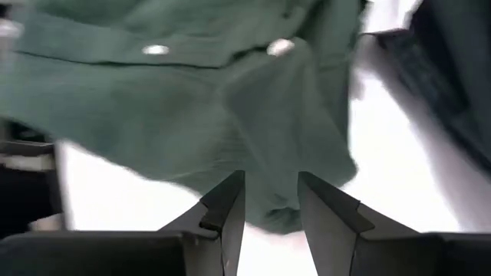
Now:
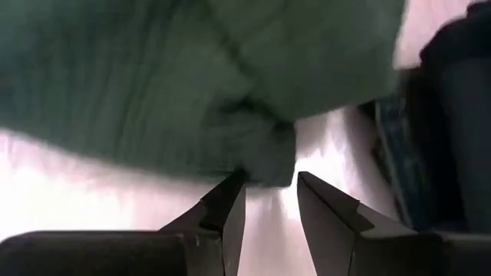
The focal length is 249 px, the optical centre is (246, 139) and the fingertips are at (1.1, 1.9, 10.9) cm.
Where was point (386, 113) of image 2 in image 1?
[398, 45]
